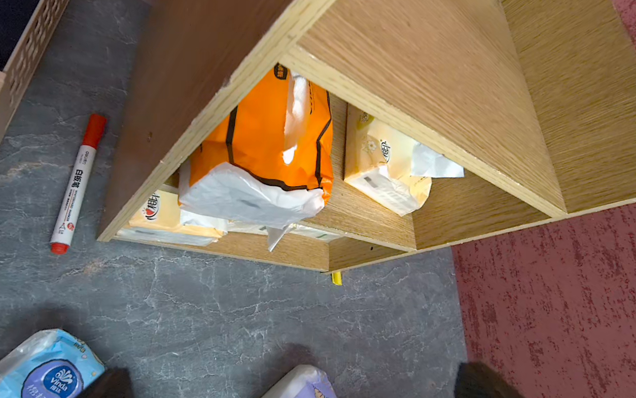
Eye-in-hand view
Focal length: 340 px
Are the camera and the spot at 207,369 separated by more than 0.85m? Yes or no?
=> no
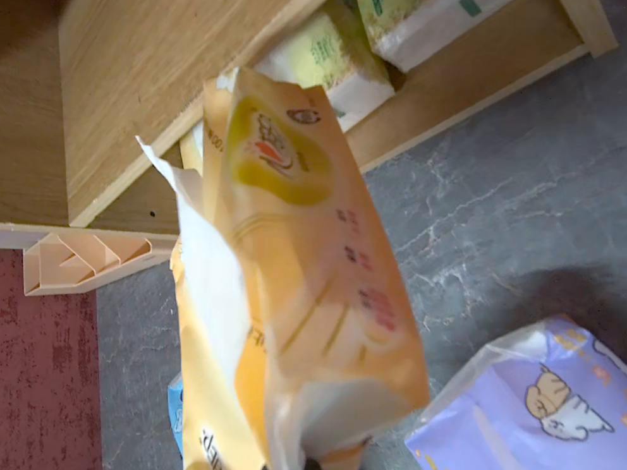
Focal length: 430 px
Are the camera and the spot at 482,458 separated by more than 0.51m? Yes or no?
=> no
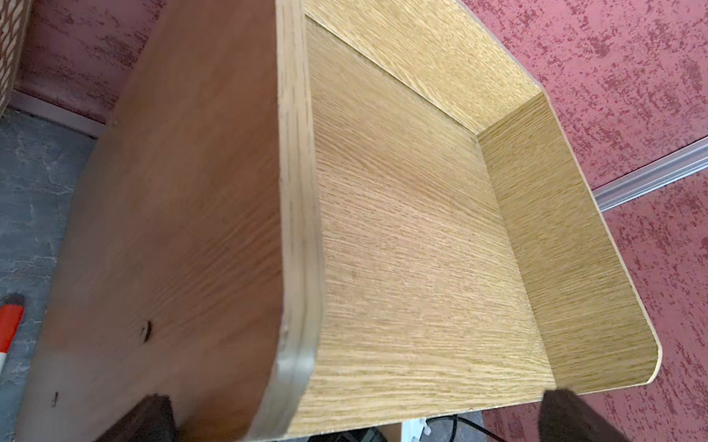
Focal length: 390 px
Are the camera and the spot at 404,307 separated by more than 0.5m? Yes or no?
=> no
